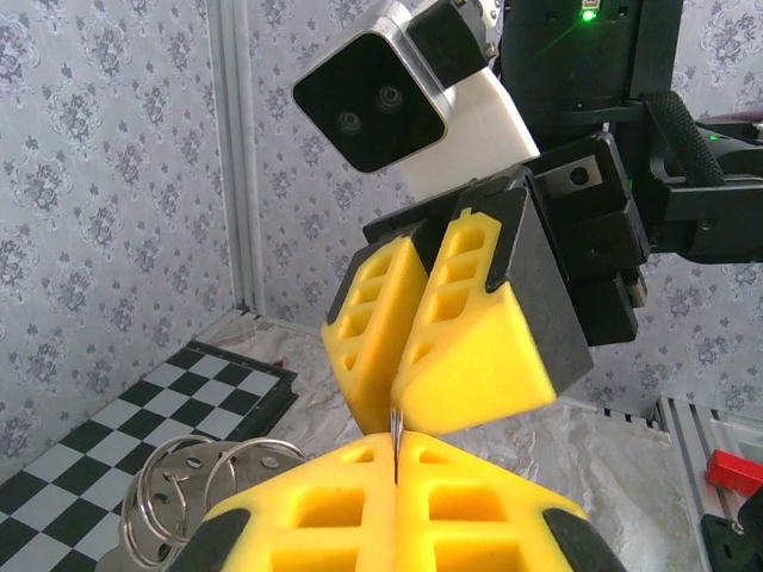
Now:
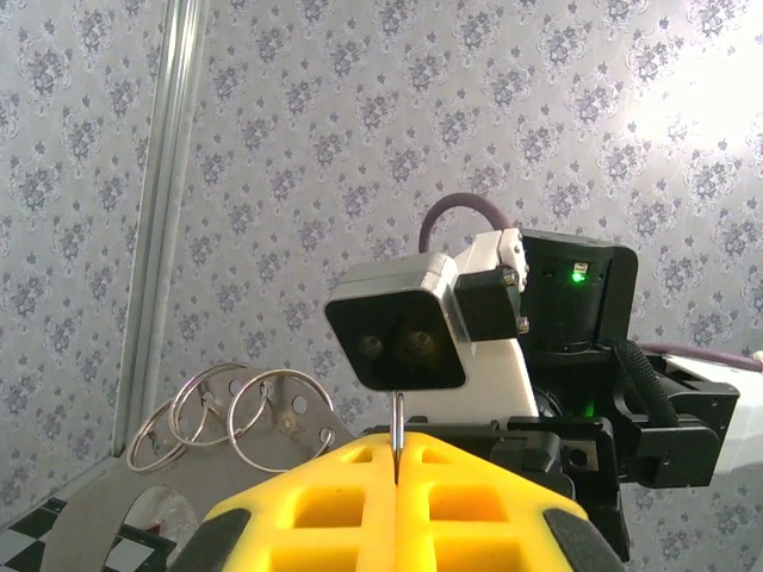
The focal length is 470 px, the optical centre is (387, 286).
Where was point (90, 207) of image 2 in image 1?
[163, 68]
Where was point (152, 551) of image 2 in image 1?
[277, 379]
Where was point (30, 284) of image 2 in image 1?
[128, 152]
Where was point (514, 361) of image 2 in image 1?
moved
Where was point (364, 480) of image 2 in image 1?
on the gripper
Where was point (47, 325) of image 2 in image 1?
[153, 192]
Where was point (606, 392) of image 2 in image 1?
moved
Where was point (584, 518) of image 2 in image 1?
on the gripper
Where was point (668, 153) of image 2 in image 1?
out of view
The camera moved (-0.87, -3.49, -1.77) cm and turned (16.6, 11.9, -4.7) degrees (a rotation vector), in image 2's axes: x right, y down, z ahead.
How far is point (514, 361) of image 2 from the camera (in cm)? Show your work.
Same point in image 1: it moved, so can't triangulate
Estimated depth ≈ 17.1 cm
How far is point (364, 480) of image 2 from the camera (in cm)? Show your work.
Same point in image 1: it moves with the camera, so can't triangulate
Estimated depth ≈ 7.2 cm
